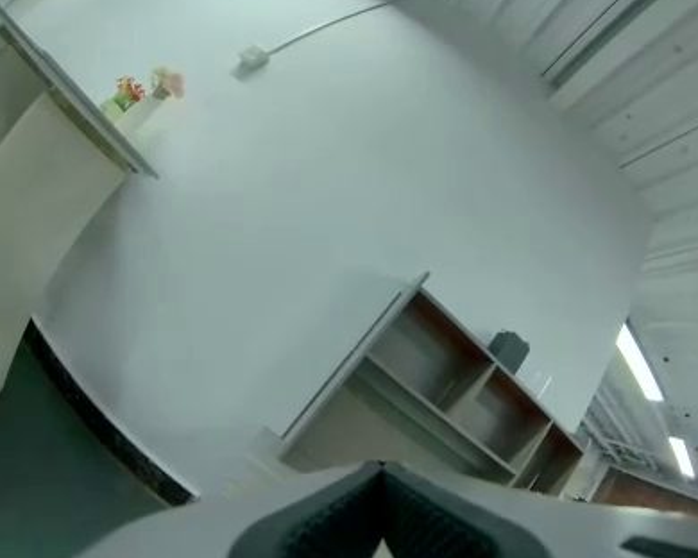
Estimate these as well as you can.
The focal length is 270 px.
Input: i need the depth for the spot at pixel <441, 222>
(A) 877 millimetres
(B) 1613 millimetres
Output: A
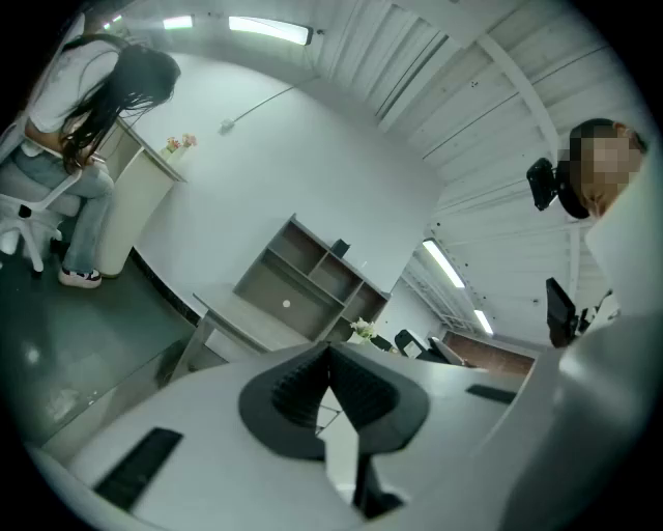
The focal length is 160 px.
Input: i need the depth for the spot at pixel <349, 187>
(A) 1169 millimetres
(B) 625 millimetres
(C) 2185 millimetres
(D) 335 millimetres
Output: A
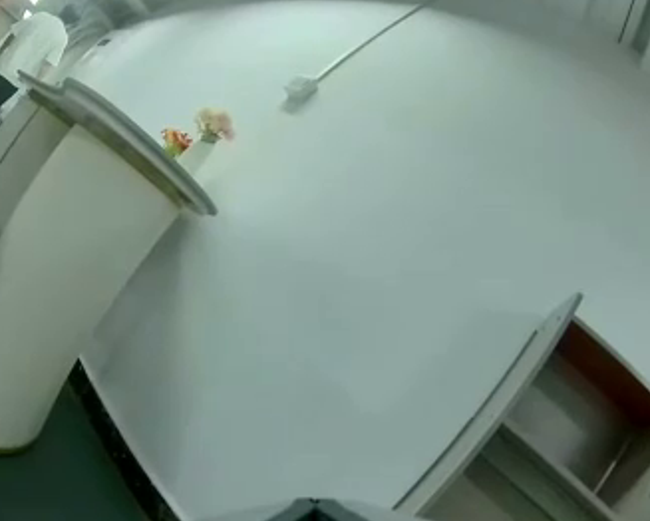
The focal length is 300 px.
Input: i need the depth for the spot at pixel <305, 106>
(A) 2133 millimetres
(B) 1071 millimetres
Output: B
